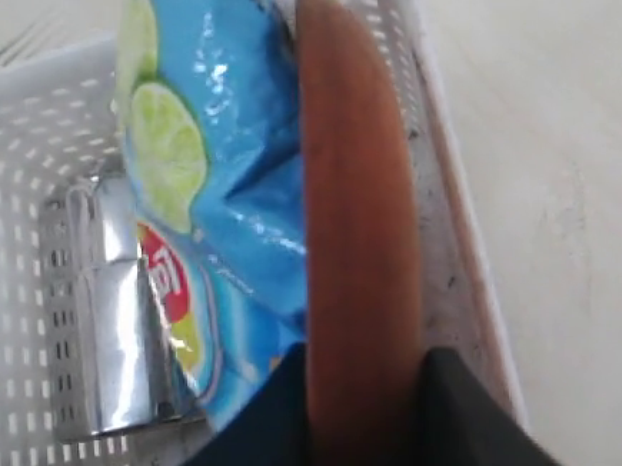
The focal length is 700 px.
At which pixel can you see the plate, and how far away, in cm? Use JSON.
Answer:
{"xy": [346, 190], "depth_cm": 9.4}

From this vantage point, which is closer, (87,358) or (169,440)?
(87,358)

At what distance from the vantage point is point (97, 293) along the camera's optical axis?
8.35 inches

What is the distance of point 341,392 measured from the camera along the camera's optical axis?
0.091 meters

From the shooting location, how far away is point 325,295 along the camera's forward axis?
91mm

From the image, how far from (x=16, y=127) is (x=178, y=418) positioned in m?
0.101

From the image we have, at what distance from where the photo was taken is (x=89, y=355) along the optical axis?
21.4 cm

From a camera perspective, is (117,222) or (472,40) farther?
(472,40)

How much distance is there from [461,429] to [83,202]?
16.0 cm

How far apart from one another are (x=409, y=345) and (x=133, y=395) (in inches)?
5.01

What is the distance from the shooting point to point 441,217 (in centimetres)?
24.4

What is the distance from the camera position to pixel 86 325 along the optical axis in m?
0.215

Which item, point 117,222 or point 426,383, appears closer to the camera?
point 426,383

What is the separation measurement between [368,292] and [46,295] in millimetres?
166

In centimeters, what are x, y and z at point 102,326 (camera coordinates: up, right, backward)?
(-2.7, -6.1, -21.1)

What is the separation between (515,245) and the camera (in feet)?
0.788

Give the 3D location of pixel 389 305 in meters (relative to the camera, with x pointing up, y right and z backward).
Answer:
(-0.010, 0.011, -0.094)

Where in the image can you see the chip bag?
(218,120)

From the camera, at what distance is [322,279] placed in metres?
0.091
